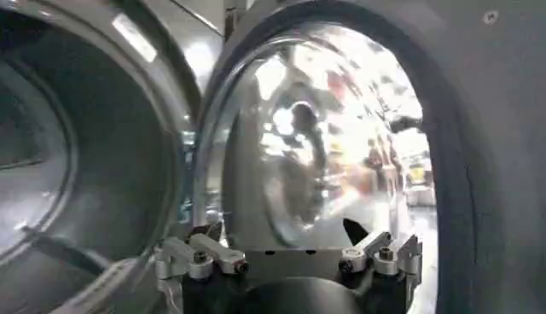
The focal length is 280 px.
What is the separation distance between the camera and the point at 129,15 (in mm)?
408

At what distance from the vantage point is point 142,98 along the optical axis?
17.97 inches

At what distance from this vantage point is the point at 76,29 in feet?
1.19

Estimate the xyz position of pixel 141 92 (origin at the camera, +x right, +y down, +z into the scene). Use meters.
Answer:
(-0.214, -0.110, 0.453)

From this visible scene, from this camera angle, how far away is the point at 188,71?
1.665 ft

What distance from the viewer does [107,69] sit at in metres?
0.41

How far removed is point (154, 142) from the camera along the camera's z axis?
0.49 meters

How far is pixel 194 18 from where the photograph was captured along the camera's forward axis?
522 millimetres

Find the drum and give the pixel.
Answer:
(68, 153)

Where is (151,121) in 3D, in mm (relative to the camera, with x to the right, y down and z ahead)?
(-208, -66, 477)

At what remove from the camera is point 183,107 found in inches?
20.09
